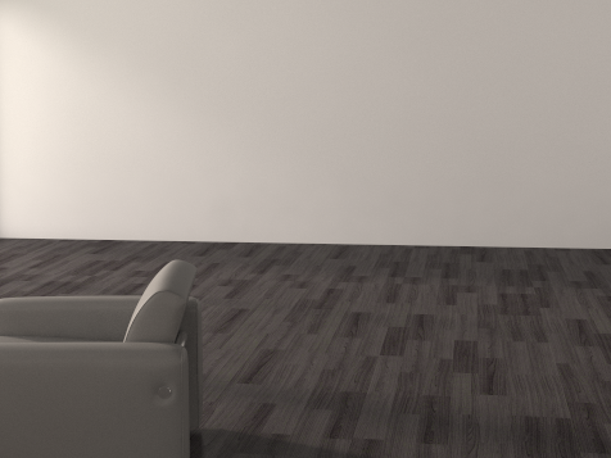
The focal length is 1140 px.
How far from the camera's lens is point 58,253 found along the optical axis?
903 cm

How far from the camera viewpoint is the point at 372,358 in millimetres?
5721

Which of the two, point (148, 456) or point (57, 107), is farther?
point (57, 107)

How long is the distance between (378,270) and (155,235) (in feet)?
7.64

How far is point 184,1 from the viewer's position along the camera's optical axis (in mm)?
9390

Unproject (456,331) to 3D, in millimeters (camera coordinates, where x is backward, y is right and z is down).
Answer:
(-6314, 817, 558)

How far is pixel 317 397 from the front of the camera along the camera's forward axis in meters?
5.04

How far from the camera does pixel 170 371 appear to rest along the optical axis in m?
3.63

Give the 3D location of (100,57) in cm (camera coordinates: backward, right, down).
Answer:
(-955, -174, -147)

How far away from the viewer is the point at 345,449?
4353 millimetres

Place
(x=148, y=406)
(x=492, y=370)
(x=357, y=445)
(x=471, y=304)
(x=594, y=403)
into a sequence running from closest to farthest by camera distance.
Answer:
(x=148, y=406), (x=357, y=445), (x=594, y=403), (x=492, y=370), (x=471, y=304)

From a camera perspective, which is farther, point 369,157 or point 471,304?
point 369,157

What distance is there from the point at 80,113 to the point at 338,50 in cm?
228

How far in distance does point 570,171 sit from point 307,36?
2.35 metres

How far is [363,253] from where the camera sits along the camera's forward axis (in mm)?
8995

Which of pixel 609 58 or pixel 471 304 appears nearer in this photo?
pixel 471 304

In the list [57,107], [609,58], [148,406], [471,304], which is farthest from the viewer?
[57,107]

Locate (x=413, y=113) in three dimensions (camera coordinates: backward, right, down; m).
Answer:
(-9.26, 0.87, -0.93)

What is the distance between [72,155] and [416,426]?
5812 millimetres

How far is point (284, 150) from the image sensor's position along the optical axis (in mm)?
9445

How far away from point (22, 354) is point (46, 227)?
6.37 m

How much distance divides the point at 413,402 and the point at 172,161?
199 inches

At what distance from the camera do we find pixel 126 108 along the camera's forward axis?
958 centimetres
